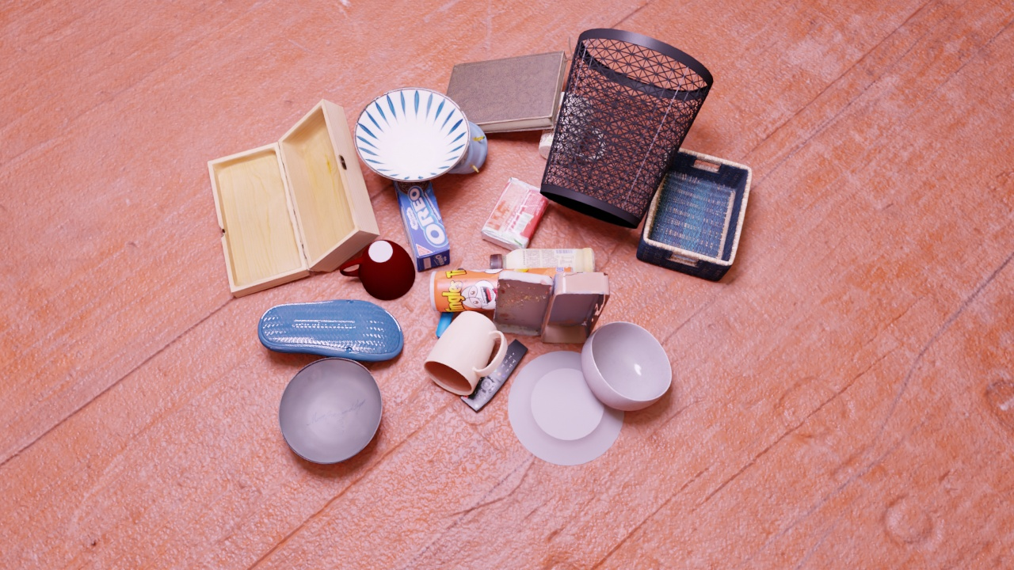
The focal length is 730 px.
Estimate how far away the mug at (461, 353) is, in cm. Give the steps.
Edge pixels: (492, 321), (438, 385)
Real size parallel to the image plane: about 12.2 cm
Apparent size = sqrt((492 - 438)^2 + (385 - 321)^2) = 84 px
Distance from the camera = focal length * real size / apparent size = 730 * 12.2 / 84 = 106.0 cm
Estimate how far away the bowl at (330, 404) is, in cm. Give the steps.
Edge pixels: (330, 357), (330, 463)
Real size parallel to the image plane: about 15.2 cm
Apparent size = 463 - 357 = 106 px
Distance from the camera = focal length * real size / apparent size = 730 * 15.2 / 106 = 104.7 cm
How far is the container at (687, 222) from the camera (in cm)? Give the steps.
Edge pixels: (714, 156), (681, 272)
Real size parallel to the image plane: about 19.5 cm
Apparent size = sqrt((714 - 681)^2 + (272 - 156)^2) = 121 px
Distance from the camera = focal length * real size / apparent size = 730 * 19.5 / 121 = 117.6 cm
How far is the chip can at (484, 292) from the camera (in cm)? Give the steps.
Edge pixels: (430, 277), (553, 276)
Real size parallel to the image plane: about 18.5 cm
Apparent size = sqrt((553 - 430)^2 + (277 - 276)^2) = 123 px
Distance from the camera = focal length * real size / apparent size = 730 * 18.5 / 123 = 109.8 cm
